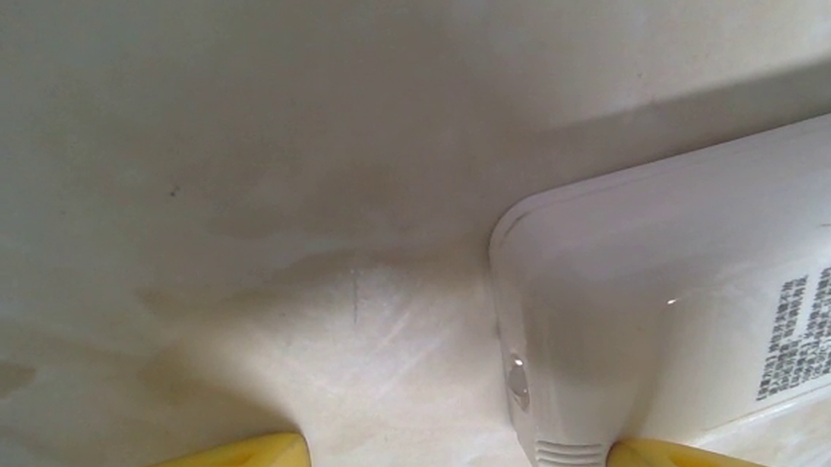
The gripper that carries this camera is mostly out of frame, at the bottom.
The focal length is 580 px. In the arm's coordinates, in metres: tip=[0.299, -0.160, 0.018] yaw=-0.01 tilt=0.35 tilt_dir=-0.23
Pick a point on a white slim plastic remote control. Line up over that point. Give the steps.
White slim plastic remote control: pixel (688, 315)
Spot straight below the gripper: (450, 425)
Offset right in the picture ≈ 0.027 m
Offset up in the picture ≈ 0.031 m
Picture right, in the arm's axes = (cos(yaw), sin(yaw)) = (cos(-0.01), sin(-0.01)) = (1.000, -0.010)
Picture up, in the arm's axes = (-sin(yaw), cos(yaw)) = (0.010, 1.000)
Move = offset right * picture right + offset up * picture up = 0.027 * (1.000, -0.010) + 0.031 * (0.010, 1.000) = (0.027, 0.031) m
Target = tip + move = (0.299, -0.160) + (0.027, 0.031) = (0.326, -0.129) m
Distance to move = sqrt(0.027^2 + 0.031^2) = 0.041 m
Lined up before moving (within 0.02 m)? 0.041 >= 0.02, so no
